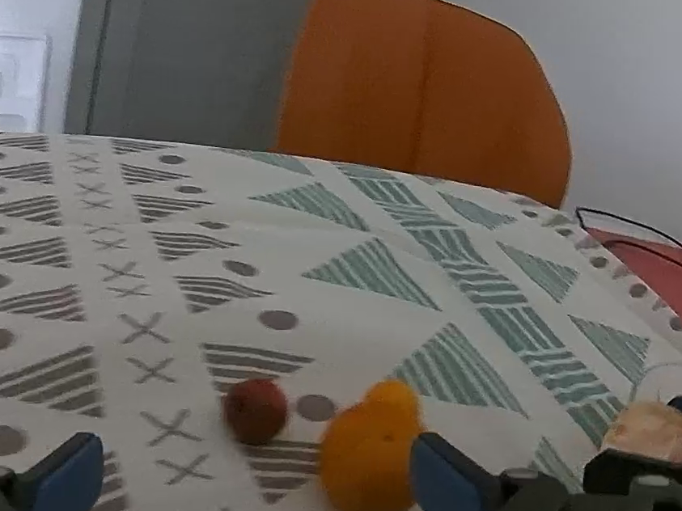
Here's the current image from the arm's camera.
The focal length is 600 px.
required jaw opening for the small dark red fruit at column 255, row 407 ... 2.3 centimetres.
